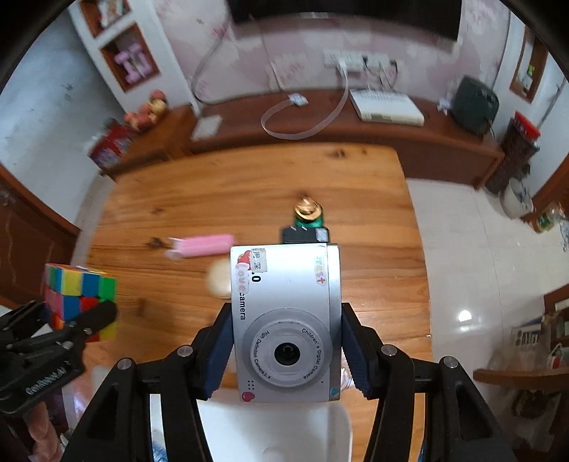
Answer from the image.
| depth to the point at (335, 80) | 34.3 in |
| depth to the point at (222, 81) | 34.6 in |
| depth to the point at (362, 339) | 3.2 in |
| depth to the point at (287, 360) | 3.8 in |
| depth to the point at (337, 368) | 3.9 in |
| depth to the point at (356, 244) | 11.0 in |
